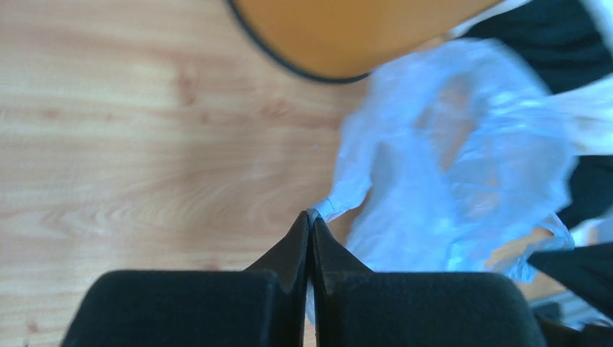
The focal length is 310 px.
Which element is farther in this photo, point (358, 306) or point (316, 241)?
point (316, 241)

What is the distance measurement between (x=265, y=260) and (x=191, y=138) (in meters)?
0.23

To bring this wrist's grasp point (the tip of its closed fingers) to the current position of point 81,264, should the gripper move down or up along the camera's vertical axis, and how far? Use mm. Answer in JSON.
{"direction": "down", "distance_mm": 51}

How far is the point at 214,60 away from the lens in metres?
0.29

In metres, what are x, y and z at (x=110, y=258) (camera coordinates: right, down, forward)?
(-0.165, 0.067, 0.253)

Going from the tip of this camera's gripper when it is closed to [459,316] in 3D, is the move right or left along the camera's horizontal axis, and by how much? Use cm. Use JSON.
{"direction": "right", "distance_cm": 1.6}

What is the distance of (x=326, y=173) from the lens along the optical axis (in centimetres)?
34.7

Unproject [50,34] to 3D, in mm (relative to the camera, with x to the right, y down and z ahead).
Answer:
(-201, -109, 237)

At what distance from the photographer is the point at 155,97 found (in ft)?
0.88

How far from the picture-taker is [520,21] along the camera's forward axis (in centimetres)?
36.8

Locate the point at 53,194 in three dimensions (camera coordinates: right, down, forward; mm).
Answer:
(-198, 14, 237)

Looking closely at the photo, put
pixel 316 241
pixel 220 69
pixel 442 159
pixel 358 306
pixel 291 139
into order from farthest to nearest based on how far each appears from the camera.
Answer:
pixel 442 159, pixel 291 139, pixel 220 69, pixel 316 241, pixel 358 306

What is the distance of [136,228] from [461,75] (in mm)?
369

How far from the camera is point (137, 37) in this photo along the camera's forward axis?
0.865 feet

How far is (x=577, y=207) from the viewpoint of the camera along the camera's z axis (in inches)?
20.56

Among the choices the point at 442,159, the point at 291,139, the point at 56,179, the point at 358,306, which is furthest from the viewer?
the point at 442,159

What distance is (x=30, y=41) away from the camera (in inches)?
9.12

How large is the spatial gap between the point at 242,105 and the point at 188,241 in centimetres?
13.7

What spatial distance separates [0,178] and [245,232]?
0.19 metres

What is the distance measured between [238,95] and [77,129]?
13.5cm

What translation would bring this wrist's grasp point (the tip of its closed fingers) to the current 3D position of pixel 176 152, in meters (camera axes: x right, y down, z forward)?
(-0.120, -0.040, 0.128)

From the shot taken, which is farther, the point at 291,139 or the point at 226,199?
the point at 291,139

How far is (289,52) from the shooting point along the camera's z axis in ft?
0.99

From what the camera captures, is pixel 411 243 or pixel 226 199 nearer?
pixel 226 199

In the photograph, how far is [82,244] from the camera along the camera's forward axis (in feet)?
0.80

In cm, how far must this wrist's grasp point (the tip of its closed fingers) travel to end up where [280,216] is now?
17.6

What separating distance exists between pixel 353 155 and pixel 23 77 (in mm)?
291
